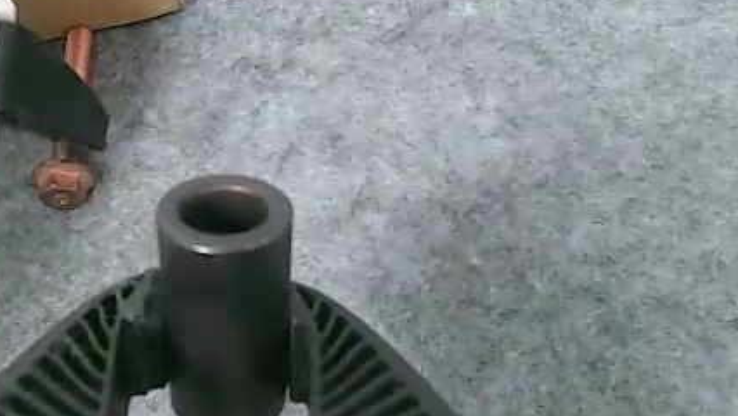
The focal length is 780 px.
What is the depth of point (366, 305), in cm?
23.2
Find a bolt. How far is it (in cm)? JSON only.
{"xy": [66, 153], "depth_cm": 26.2}
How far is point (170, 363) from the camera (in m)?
0.125
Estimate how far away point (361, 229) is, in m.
0.244
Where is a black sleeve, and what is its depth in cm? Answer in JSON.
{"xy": [226, 273], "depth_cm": 11.1}
